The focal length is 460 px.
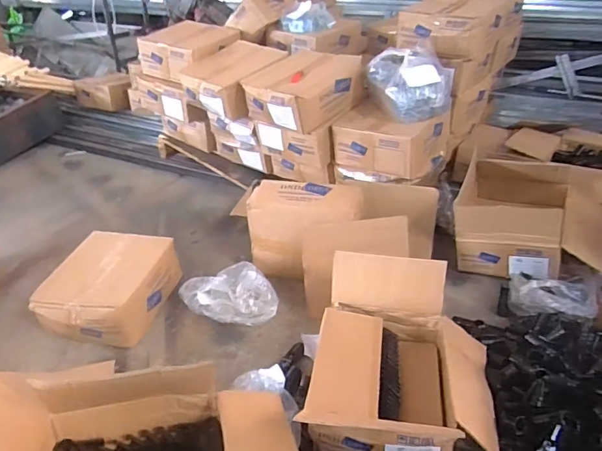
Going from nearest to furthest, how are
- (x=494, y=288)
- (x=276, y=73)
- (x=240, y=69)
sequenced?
1. (x=494, y=288)
2. (x=276, y=73)
3. (x=240, y=69)

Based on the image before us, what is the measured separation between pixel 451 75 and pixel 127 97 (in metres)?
1.76

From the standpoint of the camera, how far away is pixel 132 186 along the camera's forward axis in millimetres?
1977

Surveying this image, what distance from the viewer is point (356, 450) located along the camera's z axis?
2.840ft

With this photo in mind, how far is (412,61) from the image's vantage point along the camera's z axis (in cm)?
147.3

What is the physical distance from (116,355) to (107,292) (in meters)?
0.16

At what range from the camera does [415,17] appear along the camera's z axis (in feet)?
5.39

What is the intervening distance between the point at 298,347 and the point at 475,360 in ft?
1.36

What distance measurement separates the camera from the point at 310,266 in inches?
48.46

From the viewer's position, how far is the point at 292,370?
1.09 meters

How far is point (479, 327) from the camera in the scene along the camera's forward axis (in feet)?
3.92

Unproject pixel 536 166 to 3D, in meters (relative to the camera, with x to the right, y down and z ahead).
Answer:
(0.783, -0.198, 1.524)

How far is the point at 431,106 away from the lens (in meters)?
1.44

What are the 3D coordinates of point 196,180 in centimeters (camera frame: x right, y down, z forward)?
(-45.9, -19.5, 201.0)

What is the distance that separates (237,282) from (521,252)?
31.77 inches

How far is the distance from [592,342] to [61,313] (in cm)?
126.3

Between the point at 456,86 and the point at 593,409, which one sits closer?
the point at 593,409

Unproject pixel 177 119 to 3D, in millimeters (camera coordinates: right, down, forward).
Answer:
(-504, -434, 1871)

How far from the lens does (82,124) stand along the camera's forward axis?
2.58 metres

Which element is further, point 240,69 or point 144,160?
point 144,160

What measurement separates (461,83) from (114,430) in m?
1.51

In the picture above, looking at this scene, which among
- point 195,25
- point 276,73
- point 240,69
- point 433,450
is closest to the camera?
point 433,450

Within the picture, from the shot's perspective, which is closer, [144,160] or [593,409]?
[593,409]
